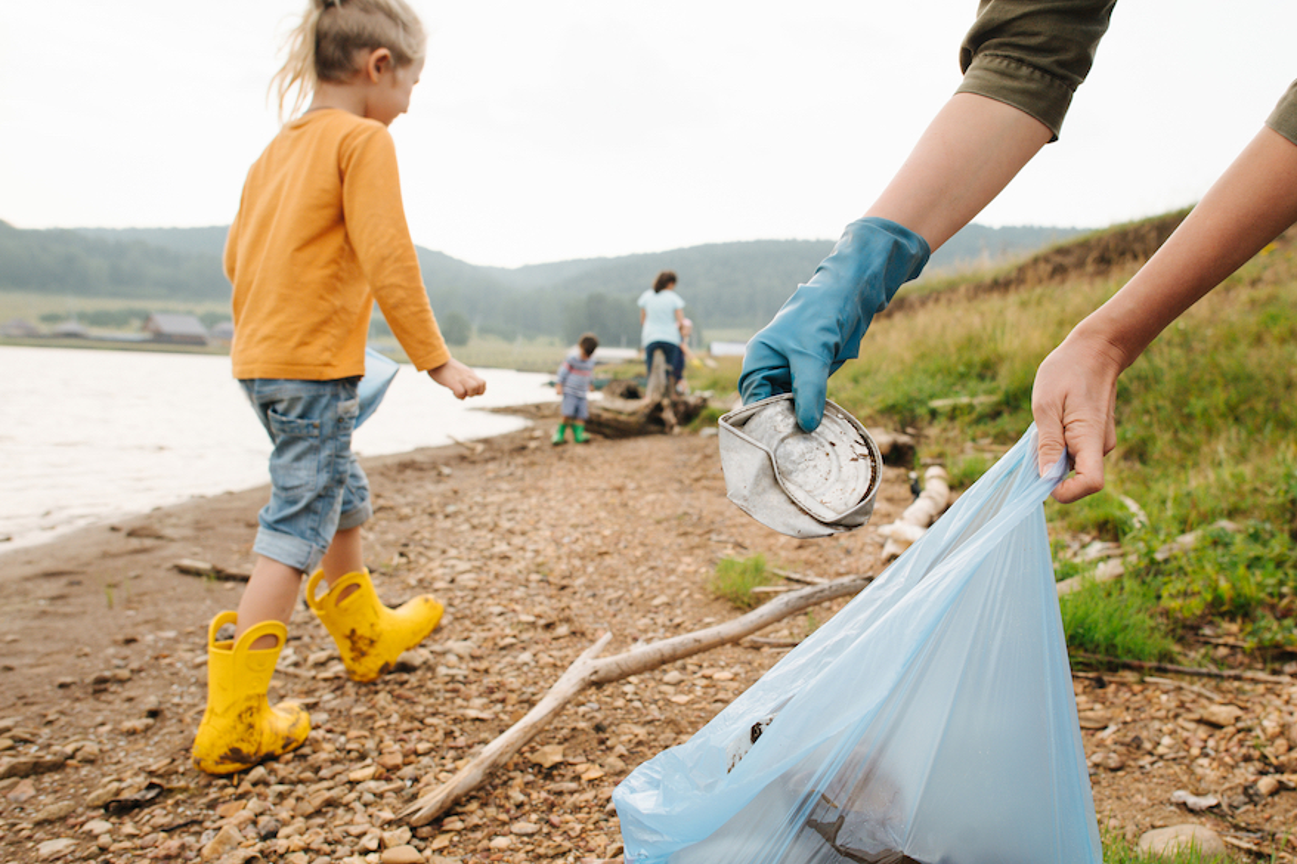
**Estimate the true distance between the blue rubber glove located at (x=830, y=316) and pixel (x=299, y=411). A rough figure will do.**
34 inches.

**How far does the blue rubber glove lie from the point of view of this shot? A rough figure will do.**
29 inches.

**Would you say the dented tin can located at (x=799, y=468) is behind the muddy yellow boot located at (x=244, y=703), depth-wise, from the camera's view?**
Nope.

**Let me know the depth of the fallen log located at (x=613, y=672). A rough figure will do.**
49 inches.

